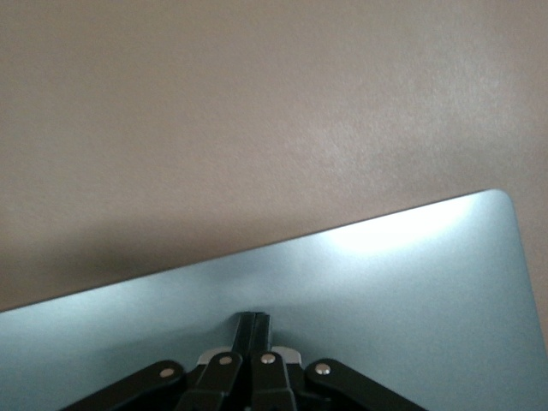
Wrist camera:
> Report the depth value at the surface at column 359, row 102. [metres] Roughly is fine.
0.17 metres
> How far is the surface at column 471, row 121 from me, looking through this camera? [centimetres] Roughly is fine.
18 centimetres
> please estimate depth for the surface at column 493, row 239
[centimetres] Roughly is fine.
17 centimetres
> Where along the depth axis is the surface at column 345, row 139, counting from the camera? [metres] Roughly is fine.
0.17 metres
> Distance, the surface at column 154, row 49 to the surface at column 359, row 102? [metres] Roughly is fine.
0.11 metres
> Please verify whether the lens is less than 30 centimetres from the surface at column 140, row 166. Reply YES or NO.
YES
